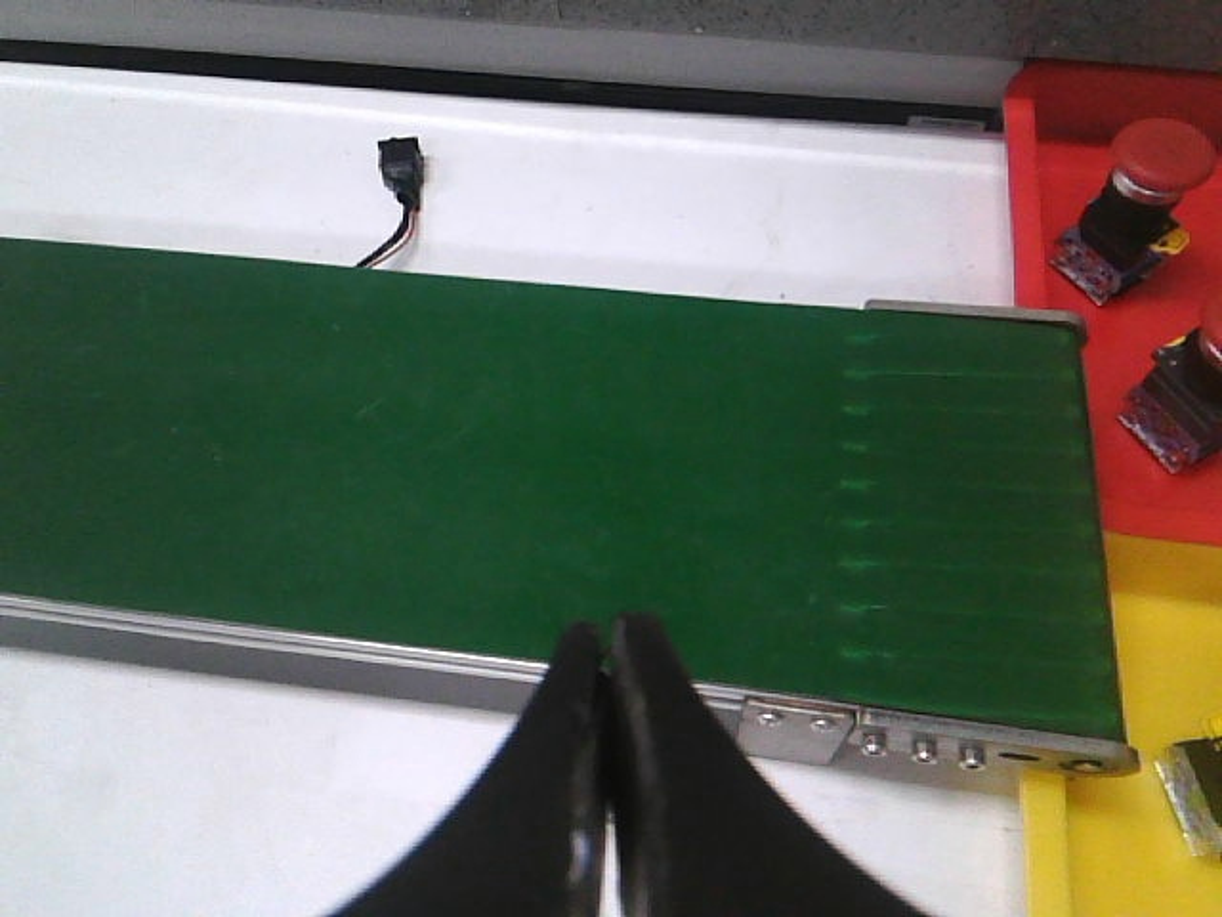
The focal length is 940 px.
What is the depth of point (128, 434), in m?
0.34
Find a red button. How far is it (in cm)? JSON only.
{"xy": [1165, 153], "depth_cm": 36.7}
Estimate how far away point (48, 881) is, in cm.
33.4
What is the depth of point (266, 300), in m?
0.37
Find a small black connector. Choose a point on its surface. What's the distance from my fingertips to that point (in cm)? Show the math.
Where the fingertips would meet: at (629, 694), depth: about 11.7 cm
Small black connector: at (401, 161), depth: about 47.9 cm
Ahead = object depth - fingertip depth = 47.9 - 11.7 = 36.2 cm
Right of the fingertips: about -10.6 cm
Down from the fingertips: about -17.1 cm
Distance = sqrt(ahead^2 + right^2 + down^2) = sqrt(36.2^2 + (-10.6)^2 + (-17.1)^2) = 41.4 cm
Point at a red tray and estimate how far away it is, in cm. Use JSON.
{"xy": [1066, 109], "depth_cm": 45.6}
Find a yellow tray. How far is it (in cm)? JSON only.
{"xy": [1110, 854], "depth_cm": 31.7}
